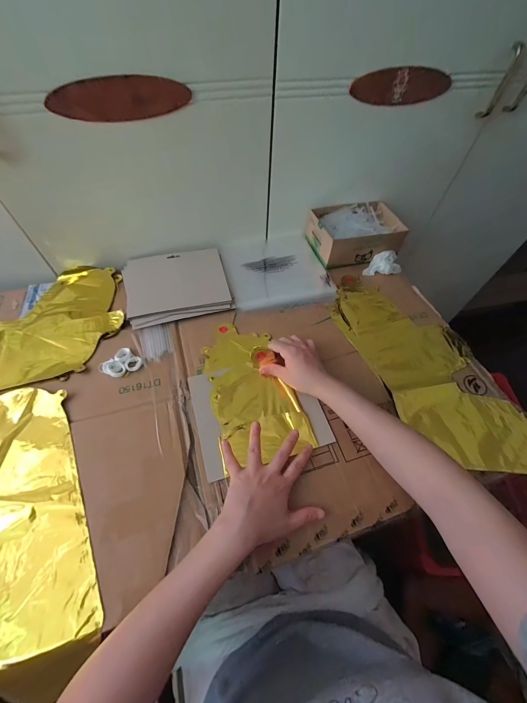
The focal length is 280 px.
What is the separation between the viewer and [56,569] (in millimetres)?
329

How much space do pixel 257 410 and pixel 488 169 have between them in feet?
3.232

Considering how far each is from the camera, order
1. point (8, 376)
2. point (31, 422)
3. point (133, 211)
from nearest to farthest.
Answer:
point (31, 422)
point (8, 376)
point (133, 211)

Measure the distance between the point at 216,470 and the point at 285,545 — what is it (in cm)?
12.8

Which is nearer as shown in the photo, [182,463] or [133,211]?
[182,463]

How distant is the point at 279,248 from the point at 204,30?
0.702 m

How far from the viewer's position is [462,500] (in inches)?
12.03

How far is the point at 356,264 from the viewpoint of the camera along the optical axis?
645 mm

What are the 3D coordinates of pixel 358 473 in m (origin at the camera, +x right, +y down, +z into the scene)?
(0.136, 0.175, 0.402)

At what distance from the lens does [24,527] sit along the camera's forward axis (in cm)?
34.6

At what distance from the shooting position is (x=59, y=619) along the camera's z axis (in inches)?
12.08

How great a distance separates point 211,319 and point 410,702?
509 mm

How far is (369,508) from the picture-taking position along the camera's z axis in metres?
0.380

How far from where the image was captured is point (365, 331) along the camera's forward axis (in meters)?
0.532

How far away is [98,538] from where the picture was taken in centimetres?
34.6

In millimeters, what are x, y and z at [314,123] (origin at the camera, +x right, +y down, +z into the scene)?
(99, -443, 547)

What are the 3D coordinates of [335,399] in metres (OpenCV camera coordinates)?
(0.104, 0.068, 0.406)

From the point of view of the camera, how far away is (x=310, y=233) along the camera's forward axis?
65.2 cm

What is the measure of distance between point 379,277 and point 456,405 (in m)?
0.305

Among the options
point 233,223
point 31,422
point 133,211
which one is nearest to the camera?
point 31,422

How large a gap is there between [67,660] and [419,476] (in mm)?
475

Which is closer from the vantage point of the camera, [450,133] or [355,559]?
[355,559]

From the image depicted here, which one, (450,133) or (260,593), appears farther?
(450,133)
